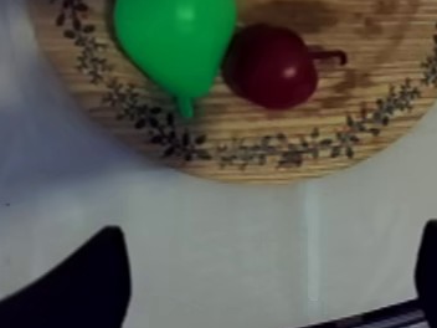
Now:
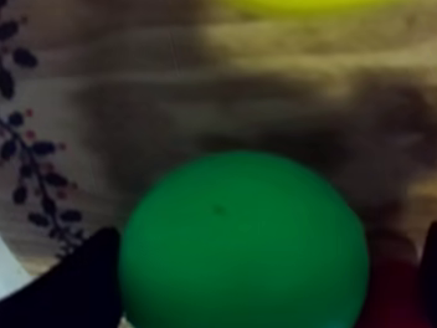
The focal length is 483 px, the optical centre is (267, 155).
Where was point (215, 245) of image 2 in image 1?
out of view
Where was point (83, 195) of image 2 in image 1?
[97, 15]
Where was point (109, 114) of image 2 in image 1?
out of view
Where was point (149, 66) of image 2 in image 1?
out of view
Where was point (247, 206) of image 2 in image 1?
out of view
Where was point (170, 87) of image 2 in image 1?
out of view
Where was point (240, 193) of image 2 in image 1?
out of view
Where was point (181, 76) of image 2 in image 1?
out of view
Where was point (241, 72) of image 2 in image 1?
out of view
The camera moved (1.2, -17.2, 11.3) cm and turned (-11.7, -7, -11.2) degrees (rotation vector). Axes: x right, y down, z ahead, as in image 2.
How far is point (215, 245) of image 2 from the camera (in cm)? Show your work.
In image 1: out of view, so can't triangulate
Depth ≈ 10.3 cm
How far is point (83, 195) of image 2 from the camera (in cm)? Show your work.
In image 1: (97, 15)
Lens distortion: too large to triangulate
Depth ≈ 14.9 cm
